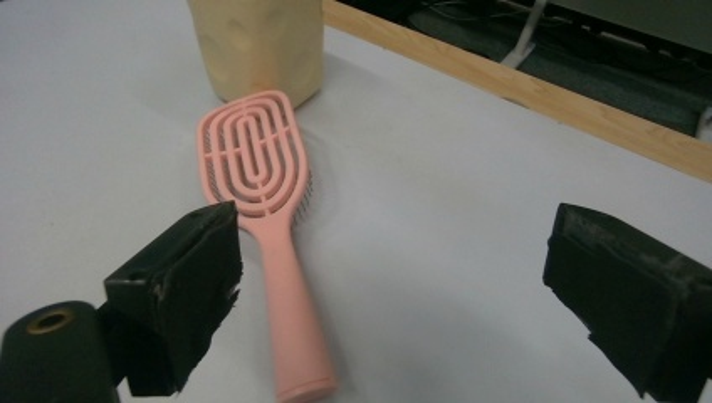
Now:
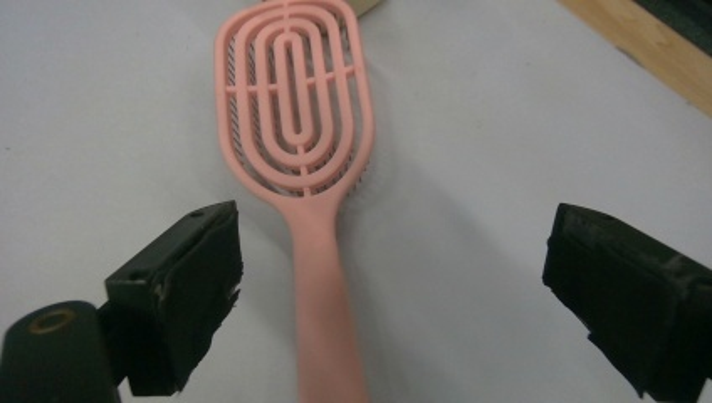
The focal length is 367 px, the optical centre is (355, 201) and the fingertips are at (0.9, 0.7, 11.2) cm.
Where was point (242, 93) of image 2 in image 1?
[216, 156]
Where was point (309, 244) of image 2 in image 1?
[274, 251]
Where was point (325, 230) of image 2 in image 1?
[284, 238]
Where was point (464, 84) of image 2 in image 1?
[384, 136]
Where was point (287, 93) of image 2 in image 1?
[247, 151]
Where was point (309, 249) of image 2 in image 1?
[274, 255]
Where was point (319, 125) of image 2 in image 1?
[271, 167]
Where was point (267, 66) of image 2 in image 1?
[233, 138]
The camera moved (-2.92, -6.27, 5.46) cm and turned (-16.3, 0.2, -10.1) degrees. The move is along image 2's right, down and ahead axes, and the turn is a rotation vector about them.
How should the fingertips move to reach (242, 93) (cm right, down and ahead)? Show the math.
Same point in image 1: (216, 156)
Lens distortion: small
Corrected for the turn = (216, 156) rotated by (16.3, -0.2, 10.1) degrees = (223, 16)
Parallax in y = 16 - 93 = -77 px
Pixels from centre = 16 - 201 = -185 px
Depth = (focal length × move down - pixels from centre × move ahead) / parallax = (367 × (-6.27) - (-185) × 5.46) / (-77) = (-2301.09 - (-1010.1)) / (-77) = -1290.99 / (-77) = 16.8 cm
Right of the camera = (x - centre x) × depth / focal length = (242 - 355) × 16.8 / 367 = -5.2 cm
Down from the camera = (y - centre y) × depth / focal length = (93 - 201) × 16.8 / 367 = -4.9 cm
Offset = (right, down, depth) - fingertips = (-5.2, -4.9, 16.8) - (0.9, 0.7, 11.2) = (-6.1, -5.6, 5.6) cm
Would the fingertips close on that exact spot? no
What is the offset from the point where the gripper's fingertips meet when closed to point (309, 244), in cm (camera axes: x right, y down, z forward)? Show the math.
Same point in image 1: (274, 251)
Lens distortion: small
Corrected for the turn = (274, 251) rotated by (16.3, -0.2, 10.1) degrees = (274, 131)
Parallax in y = 131 - 244 = -113 px
Pixels from centre = 131 - 201 = -70 px
Depth = (focal length × move down - pixels from centre × move ahead) / parallax = (367 × (-6.27) - (-70) × 5.46) / (-113) = (-2301.09 - (-382.2)) / (-113) = -1918.89 / (-113) = 17.0 cm
Right of the camera = (x - centre x) × depth / focal length = (309 - 355) × 17.0 / 367 = -2.1 cm
Down from the camera = (y - centre y) × depth / focal length = (244 - 201) × 17.0 / 367 = 2.0 cm
Offset = (right, down, depth) - fingertips = (-2.1, 2.0, 17.0) - (0.9, 0.7, 11.2) = (-3.0, 1.3, 5.8) cm
Would the fingertips close on that exact spot? no
